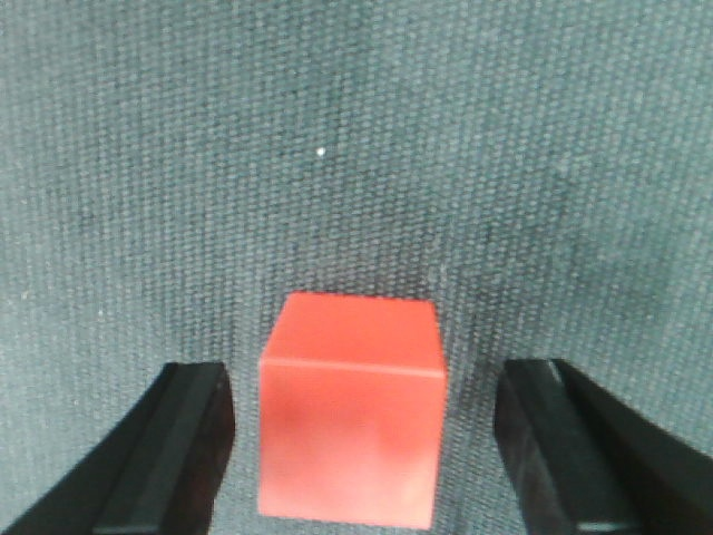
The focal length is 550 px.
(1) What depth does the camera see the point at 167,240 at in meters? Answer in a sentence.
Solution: In camera coordinates, the point at 167,240 has a depth of 0.125 m.
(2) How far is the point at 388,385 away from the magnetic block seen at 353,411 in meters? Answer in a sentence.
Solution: The Euclidean distance from the point at 388,385 to the magnetic block seen at 353,411 measures 0.008 m.
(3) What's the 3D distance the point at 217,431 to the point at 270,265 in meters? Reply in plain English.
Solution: Straight-line distance, the point at 217,431 to the point at 270,265: 0.038 m.
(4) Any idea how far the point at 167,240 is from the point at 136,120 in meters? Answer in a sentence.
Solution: Between the point at 167,240 and the point at 136,120, the distance is 0.027 m.
